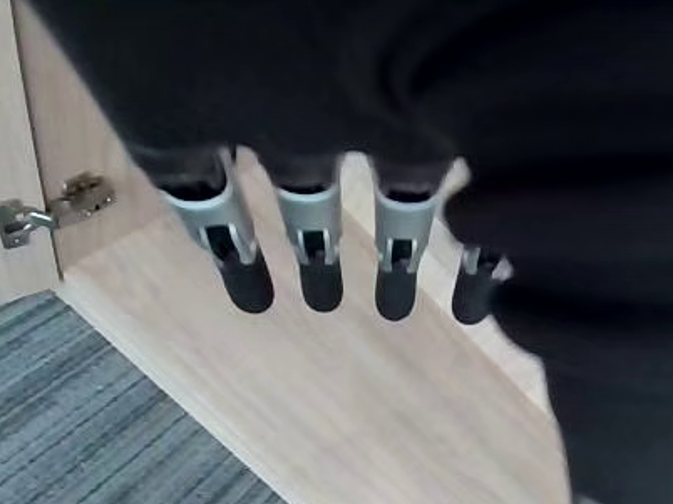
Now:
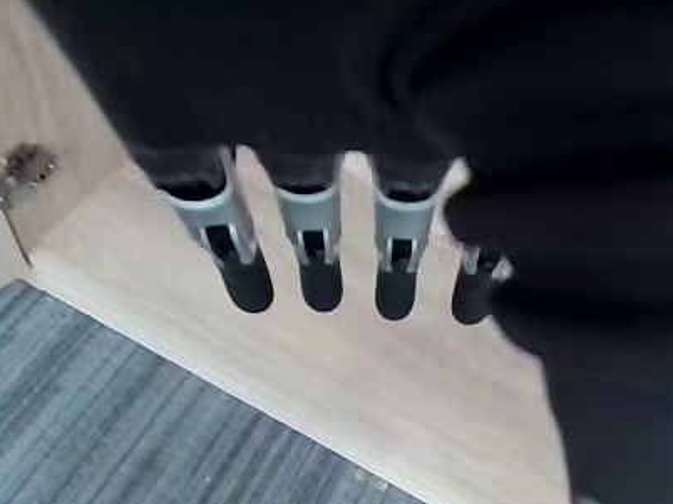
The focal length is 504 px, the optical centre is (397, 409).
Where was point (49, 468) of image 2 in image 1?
[20, 481]
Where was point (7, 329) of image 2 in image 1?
[22, 334]
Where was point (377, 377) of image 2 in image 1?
[371, 459]
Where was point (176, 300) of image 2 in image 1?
[194, 344]
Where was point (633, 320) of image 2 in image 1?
on the gripper
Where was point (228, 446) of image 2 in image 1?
[206, 496]
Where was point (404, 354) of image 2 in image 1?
[402, 441]
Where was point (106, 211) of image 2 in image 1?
[150, 247]
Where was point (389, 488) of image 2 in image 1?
out of view
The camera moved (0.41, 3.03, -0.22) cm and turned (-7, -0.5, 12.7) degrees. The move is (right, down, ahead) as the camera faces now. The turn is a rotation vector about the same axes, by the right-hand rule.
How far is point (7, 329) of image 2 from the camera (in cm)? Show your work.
Same point in image 1: (22, 334)
Lens distortion: small
Without the rotation = (22, 334) rotated by (7, 0.5, -12.7) degrees = (9, 357)
Parallax in y = 357 - 329 = 28 px
Pixels from centre = 357 - 409 = -52 px
Depth = (focal length * move down - pixels from centre * move ahead) / parallax = (504 * 3.03 - (-52) * (-0.22)) / 28 = (1527.12 - 11.44) / 28 = 1515.68 / 28 = 54.1 cm
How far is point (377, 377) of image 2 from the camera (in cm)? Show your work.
Same point in image 1: (371, 459)
Lens distortion: small
Without the rotation = (371, 459) rotated by (7, 0.5, -12.7) degrees = (380, 402)
Parallax in y = 402 - 377 = 25 px
Pixels from centre = 402 - 409 = -7 px
Depth = (focal length * move down - pixels from centre * move ahead) / parallax = (504 * 3.03 - (-7) * (-0.22)) / 25 = (1527.12 - 1.54) / 25 = 1525.58 / 25 = 61.0 cm
